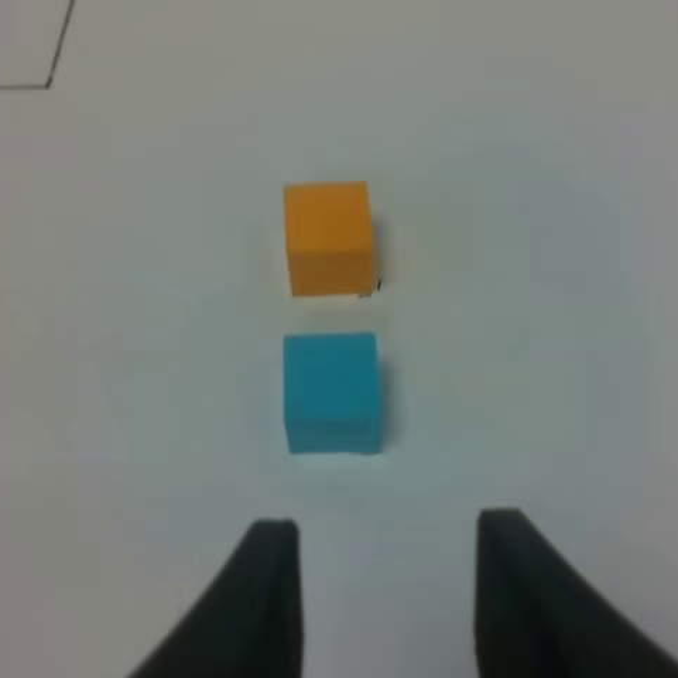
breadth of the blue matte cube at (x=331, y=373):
0.040 metres
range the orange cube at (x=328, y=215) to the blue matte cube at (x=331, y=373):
0.085 metres
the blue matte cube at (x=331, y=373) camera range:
0.363 metres
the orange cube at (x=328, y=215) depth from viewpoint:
0.406 metres
